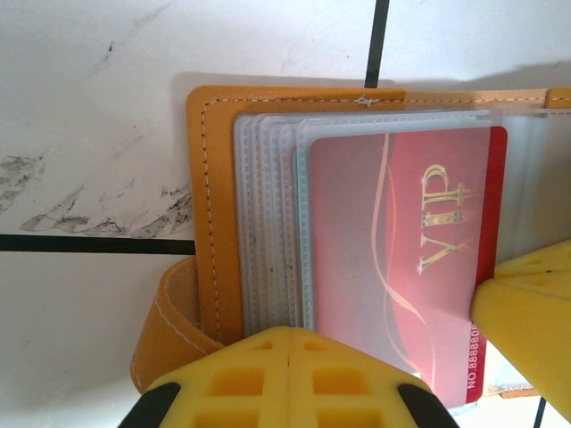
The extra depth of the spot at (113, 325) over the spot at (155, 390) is 2.7 cm.
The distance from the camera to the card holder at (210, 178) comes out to 8.4 cm.
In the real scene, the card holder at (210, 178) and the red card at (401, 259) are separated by 5.3 cm, point to point.
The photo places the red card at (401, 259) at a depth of 9.3 cm.
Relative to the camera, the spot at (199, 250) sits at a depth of 8.7 cm.
